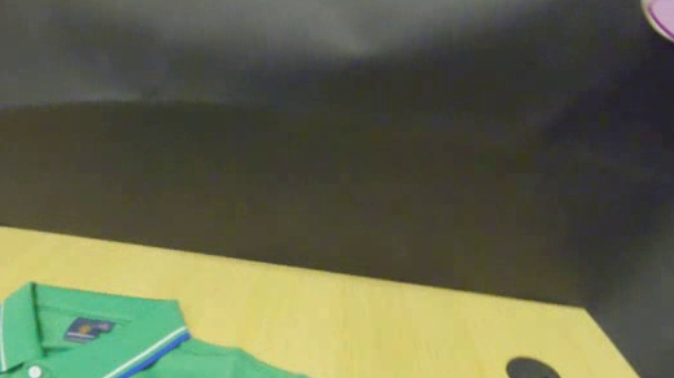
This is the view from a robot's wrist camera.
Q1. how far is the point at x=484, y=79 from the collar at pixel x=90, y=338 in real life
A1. Roughly 384 mm in a straight line.

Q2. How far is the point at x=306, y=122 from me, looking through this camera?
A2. It's about 352 mm away.

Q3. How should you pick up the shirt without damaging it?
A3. I should gently pinch a fold of the fabric and lift it slowly, without pulling on the buttons.

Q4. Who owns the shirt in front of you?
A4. I can't tell who owns it from the photo.

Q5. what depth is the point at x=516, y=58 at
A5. About 310 mm.

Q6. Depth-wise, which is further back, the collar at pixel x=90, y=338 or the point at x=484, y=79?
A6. The point at x=484, y=79, by depth.

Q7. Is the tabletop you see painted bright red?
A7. No, the tabletop is a pale yellowish wood colour.

